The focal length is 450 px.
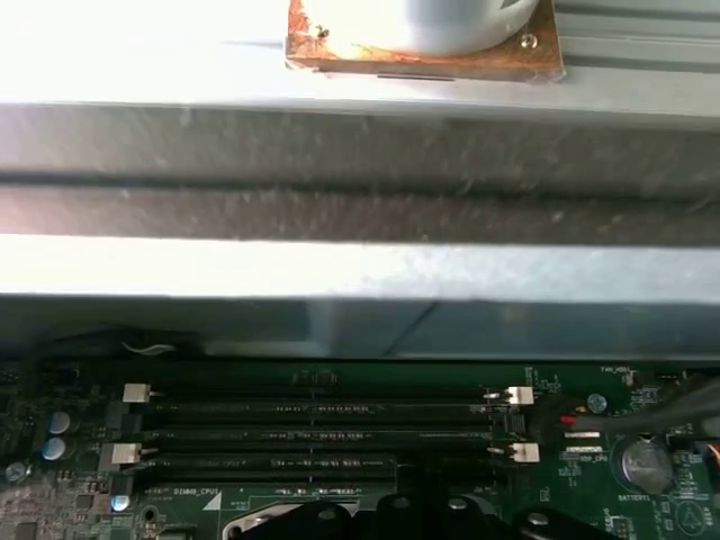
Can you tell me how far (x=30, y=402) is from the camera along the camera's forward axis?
172 mm

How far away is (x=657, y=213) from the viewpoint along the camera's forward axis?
0.044m

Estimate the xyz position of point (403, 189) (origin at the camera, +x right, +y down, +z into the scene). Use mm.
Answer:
(4, -8, 42)

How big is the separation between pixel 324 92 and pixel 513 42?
112 millimetres

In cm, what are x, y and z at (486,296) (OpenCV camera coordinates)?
(1.2, 0.2, 4.1)

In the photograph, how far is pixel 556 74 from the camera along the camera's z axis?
251 millimetres

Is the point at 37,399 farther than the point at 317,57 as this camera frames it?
No

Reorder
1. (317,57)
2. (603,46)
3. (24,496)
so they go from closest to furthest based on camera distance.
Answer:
(24,496) < (317,57) < (603,46)

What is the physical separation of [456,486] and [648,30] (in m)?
0.293

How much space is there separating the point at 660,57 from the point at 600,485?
0.825ft

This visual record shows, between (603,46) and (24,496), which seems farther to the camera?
(603,46)

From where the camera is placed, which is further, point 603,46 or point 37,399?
point 603,46

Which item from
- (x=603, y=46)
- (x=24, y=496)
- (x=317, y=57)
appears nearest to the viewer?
(x=24, y=496)

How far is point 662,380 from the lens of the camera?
19.1cm

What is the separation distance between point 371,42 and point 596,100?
134 mm

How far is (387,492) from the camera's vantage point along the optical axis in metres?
0.169

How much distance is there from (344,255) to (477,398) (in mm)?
158

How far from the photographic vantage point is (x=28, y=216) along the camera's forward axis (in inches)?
1.55

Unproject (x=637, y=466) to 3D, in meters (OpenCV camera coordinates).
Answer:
(0.110, 0.076, 0.174)

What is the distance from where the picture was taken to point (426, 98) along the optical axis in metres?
0.248

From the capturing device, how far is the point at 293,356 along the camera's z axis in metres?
0.184

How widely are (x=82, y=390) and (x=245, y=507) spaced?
7.9 cm

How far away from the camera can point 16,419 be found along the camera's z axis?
0.559 ft
